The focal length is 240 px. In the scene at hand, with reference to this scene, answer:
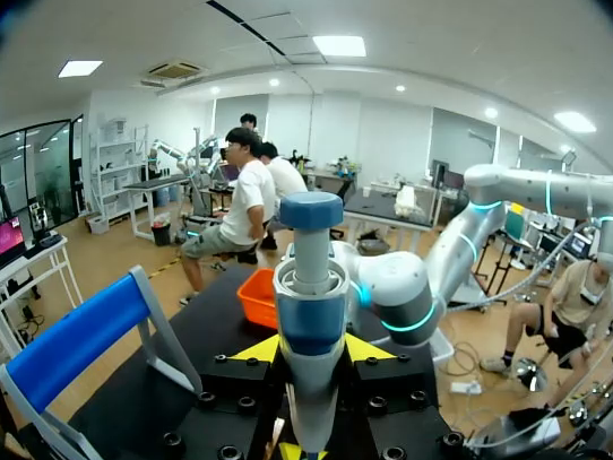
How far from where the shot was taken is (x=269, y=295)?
0.696m

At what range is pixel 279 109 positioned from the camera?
5.009 m

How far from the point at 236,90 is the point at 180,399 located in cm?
562.4

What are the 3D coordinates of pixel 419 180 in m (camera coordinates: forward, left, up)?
(4.666, -2.387, 1.094)

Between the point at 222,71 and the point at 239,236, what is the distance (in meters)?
3.596

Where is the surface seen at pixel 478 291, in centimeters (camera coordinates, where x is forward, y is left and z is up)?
(196.8, -179.2, -60.2)

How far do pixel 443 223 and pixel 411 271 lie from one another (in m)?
4.887

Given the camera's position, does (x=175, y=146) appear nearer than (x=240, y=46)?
No

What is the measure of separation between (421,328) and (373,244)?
6.656ft

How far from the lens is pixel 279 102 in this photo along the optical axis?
16.275 feet

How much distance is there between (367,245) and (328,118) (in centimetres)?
349.4

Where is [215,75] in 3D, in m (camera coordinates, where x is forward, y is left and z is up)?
(3.458, 1.636, 2.828)

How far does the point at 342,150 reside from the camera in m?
4.844

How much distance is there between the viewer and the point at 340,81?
377.6 centimetres

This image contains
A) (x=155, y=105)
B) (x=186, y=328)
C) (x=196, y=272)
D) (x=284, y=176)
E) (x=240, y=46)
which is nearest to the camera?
(x=186, y=328)

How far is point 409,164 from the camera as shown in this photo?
4.616 m

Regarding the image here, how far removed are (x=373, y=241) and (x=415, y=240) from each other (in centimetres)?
69.1

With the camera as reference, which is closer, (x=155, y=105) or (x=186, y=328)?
(x=186, y=328)

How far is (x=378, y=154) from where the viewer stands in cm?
470.7

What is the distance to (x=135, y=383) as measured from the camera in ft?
1.091

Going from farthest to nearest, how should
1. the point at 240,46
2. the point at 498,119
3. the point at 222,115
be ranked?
1. the point at 222,115
2. the point at 498,119
3. the point at 240,46

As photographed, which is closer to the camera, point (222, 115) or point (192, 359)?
point (192, 359)

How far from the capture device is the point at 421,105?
4.174m
